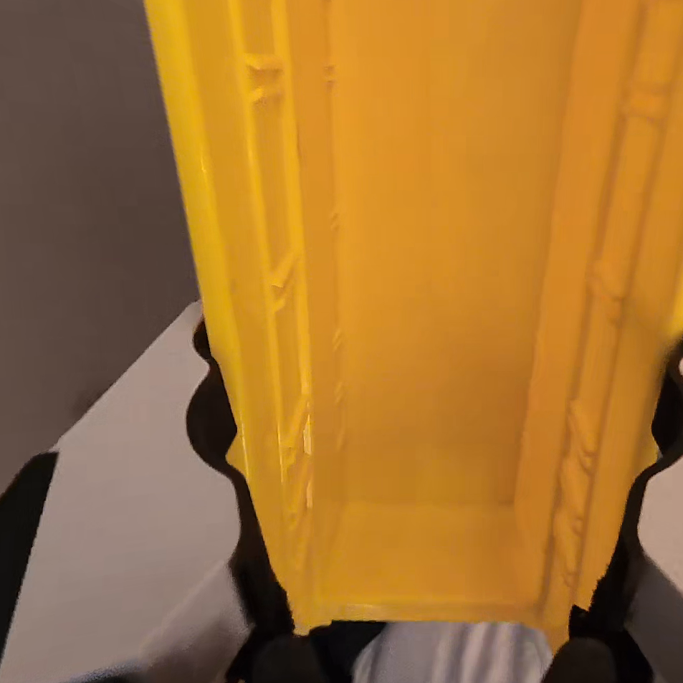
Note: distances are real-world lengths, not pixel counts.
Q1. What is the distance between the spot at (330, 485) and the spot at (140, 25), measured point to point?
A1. about 12.8 inches

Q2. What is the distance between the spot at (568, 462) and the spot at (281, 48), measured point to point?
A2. about 5.4 inches

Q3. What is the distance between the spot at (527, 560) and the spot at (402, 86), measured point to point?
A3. about 7.0 inches

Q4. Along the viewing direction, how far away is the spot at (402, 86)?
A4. about 7.1 inches

